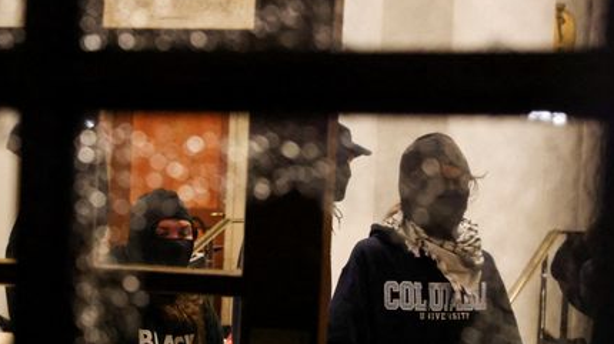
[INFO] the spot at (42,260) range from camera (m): 1.78
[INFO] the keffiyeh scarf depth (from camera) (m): 3.68
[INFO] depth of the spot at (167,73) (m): 1.76
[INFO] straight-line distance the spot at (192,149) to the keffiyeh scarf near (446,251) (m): 0.88
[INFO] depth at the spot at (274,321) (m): 3.42
